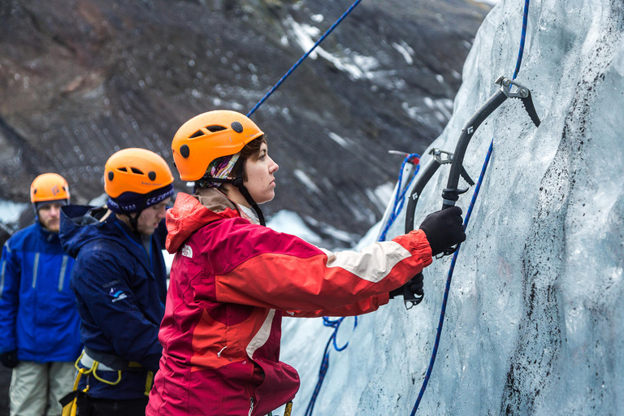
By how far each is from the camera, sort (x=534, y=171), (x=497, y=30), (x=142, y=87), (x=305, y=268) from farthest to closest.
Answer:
(x=142, y=87) → (x=497, y=30) → (x=534, y=171) → (x=305, y=268)

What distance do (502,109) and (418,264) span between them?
893 millimetres

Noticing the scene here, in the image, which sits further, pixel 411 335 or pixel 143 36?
pixel 143 36

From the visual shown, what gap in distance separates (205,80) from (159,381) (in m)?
9.98

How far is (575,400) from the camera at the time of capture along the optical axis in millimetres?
1562

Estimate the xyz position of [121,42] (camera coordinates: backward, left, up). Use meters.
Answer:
(-10.88, 3.78, 3.28)

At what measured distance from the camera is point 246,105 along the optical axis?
35.9ft

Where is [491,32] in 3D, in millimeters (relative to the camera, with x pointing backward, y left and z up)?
(-2791, -913, 897)

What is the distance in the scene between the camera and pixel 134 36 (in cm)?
1109

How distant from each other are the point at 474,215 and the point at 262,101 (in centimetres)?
120

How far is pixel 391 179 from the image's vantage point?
10.1 metres

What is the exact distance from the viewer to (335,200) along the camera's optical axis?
30.5 ft

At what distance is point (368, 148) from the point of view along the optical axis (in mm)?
11047

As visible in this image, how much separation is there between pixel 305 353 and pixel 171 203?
4.59 metres

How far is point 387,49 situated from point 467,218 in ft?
41.6

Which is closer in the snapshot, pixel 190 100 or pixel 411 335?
pixel 411 335

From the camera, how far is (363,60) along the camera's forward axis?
13469mm

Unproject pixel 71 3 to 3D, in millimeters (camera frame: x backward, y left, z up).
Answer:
(-11062, 4868, 4129)

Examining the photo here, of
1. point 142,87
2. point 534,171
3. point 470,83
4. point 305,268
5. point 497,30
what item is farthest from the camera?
point 142,87

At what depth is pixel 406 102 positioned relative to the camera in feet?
41.9

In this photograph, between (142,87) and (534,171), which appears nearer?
(534,171)

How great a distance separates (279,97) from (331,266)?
10.0 m

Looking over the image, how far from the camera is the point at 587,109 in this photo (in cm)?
164
